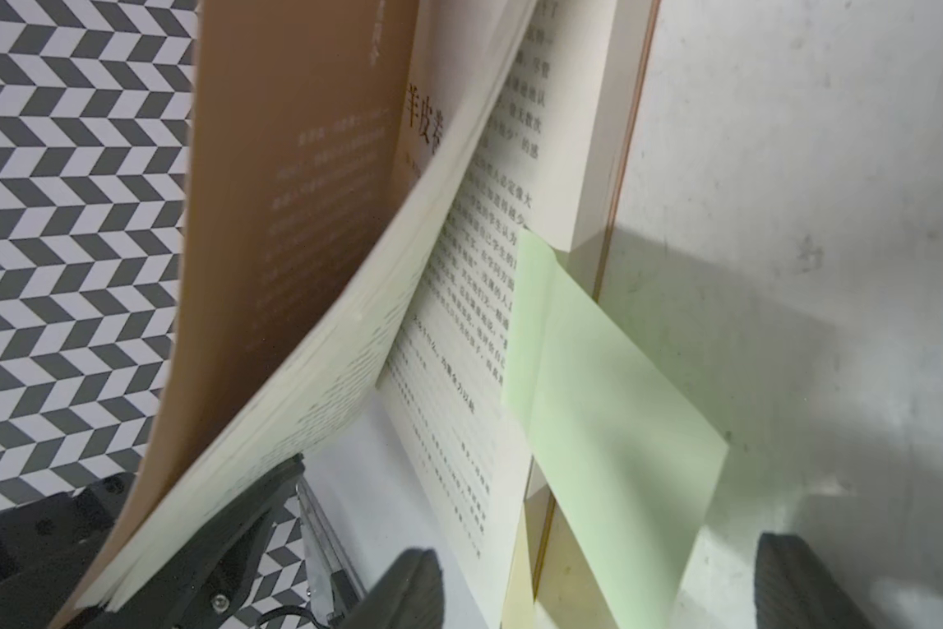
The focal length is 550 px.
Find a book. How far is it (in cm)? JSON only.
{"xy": [385, 2], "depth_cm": 14.4}
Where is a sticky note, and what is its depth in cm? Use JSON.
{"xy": [626, 447], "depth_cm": 11.4}
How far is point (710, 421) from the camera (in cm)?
10.5
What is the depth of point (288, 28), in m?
0.116
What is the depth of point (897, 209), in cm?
7.5
